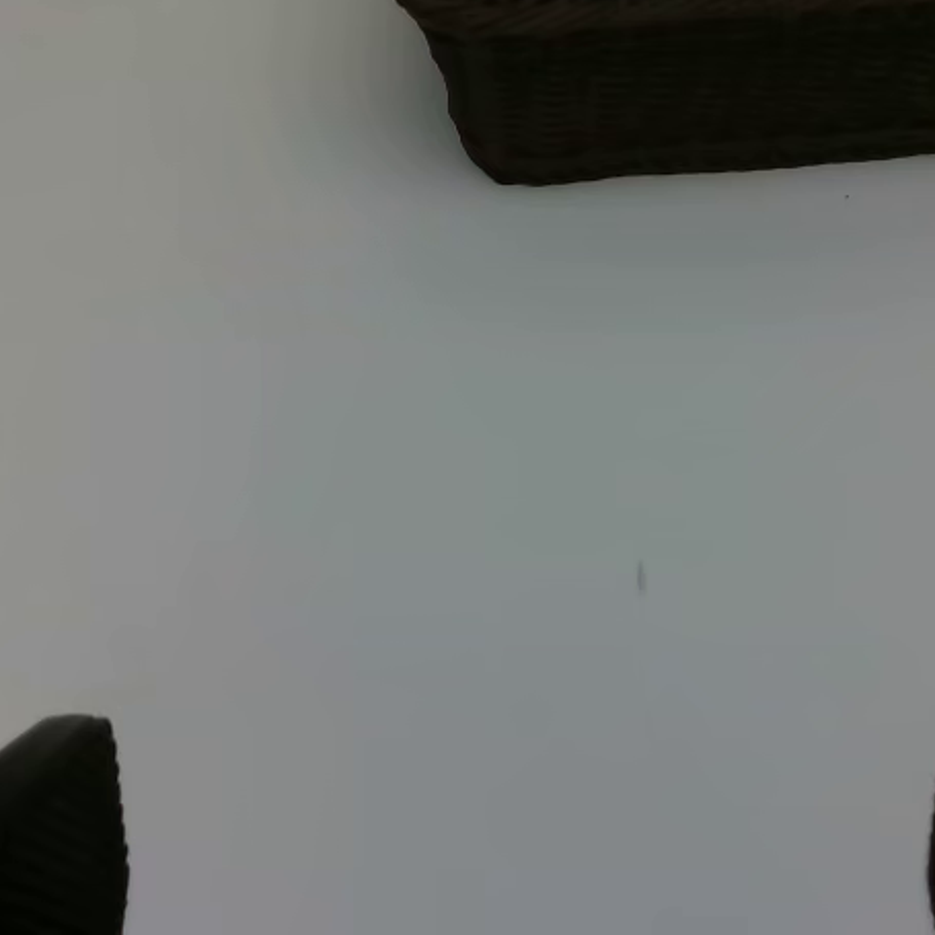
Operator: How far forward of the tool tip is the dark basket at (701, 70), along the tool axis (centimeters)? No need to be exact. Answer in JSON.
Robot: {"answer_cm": 38}
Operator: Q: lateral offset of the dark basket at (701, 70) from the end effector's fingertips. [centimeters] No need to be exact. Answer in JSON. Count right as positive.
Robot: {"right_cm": 8}
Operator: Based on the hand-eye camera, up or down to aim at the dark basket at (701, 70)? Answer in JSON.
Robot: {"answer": "up"}
